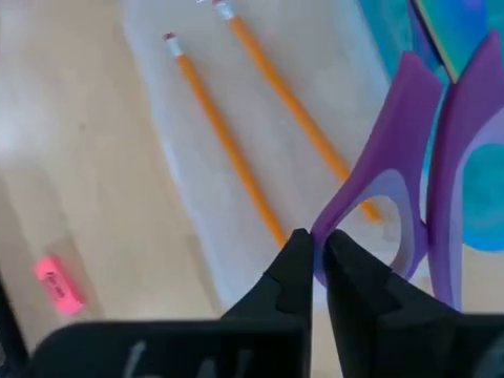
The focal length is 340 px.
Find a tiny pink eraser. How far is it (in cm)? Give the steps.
Position in the image: (62, 290)
Opposite edges: (41, 259), (76, 311)
Span in the image = sqrt((76 - 41)^2 + (311 - 259)^2) = 63 px
True span: about 5.2 cm
Distance = focal length * true span / span in the image = 340 * 5.2 / 63 = 28.1 cm
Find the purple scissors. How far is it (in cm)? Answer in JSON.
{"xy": [484, 119], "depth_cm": 8.5}
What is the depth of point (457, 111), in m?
0.083
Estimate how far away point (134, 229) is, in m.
0.257
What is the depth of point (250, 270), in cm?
23.3
